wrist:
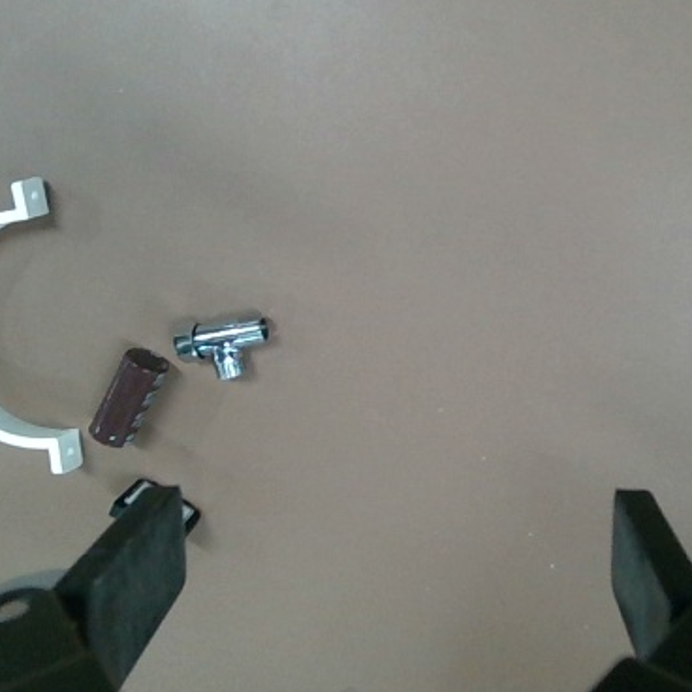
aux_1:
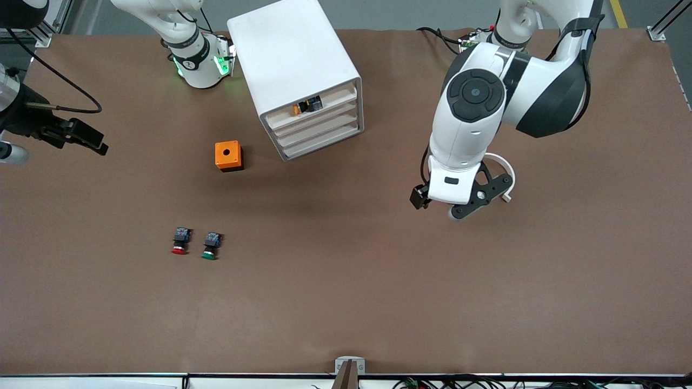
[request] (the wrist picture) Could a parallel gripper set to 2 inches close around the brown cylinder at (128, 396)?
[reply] Yes.
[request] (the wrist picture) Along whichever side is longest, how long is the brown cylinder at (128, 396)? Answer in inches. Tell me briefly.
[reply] Around 2.6 inches long.
